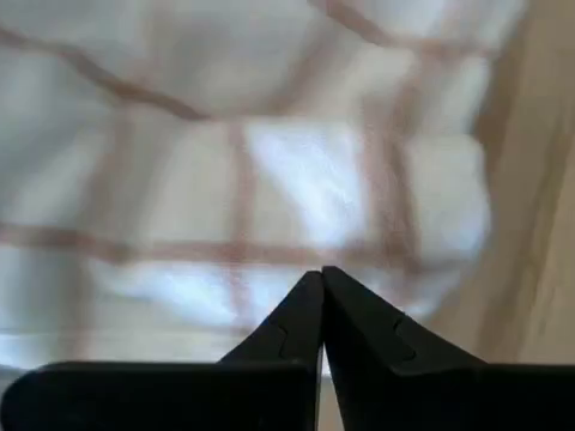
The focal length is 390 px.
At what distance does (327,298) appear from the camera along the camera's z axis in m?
0.088

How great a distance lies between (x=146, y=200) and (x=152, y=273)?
0.111ft

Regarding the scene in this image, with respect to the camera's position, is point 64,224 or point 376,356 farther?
point 64,224

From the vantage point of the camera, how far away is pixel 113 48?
0.581 feet

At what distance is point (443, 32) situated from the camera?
0.695ft

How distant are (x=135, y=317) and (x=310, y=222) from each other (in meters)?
0.092

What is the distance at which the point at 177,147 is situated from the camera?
0.184m

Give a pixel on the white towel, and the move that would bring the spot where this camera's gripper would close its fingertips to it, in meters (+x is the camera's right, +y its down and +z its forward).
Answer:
(204, 180), offset (-0.050, -0.037, 0.075)

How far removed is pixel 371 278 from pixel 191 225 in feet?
0.297

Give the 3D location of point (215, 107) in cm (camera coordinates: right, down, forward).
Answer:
(-3.5, -5.2, 18.7)

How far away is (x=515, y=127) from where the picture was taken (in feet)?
0.716

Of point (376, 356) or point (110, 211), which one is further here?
point (110, 211)

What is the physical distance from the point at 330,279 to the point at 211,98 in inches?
4.93

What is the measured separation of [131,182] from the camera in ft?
0.591

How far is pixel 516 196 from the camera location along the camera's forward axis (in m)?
0.217

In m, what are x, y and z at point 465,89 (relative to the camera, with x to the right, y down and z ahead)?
(0.098, -0.070, 0.213)

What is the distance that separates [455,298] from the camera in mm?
209
